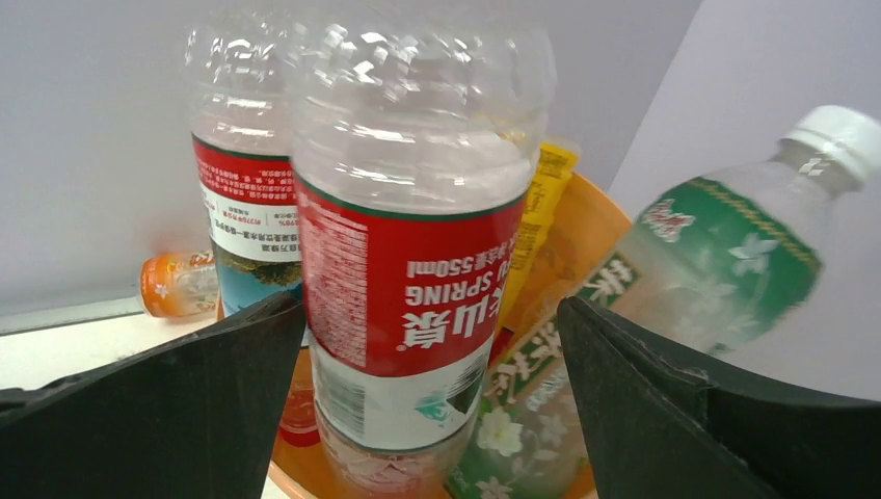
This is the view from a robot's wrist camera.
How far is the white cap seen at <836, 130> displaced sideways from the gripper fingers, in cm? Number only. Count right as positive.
+13.7
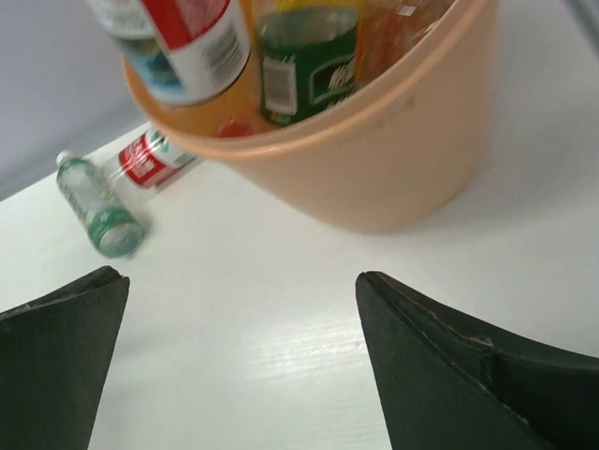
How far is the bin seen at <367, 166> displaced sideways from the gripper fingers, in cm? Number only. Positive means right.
+7.3
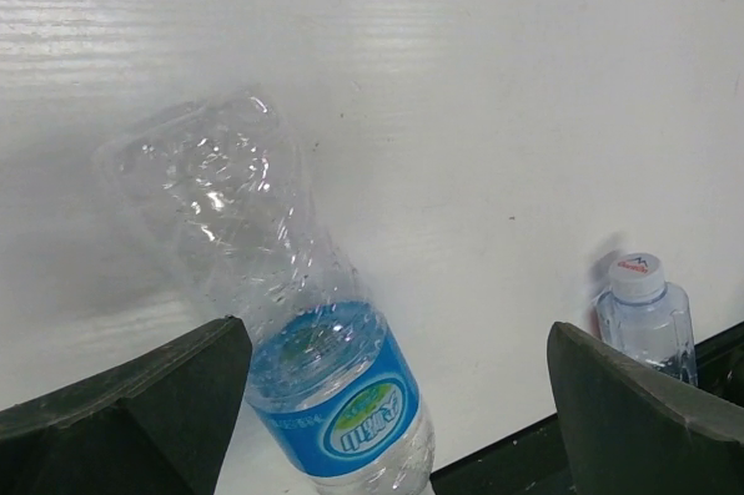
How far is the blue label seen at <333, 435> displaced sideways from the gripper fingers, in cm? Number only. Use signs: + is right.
-2.5
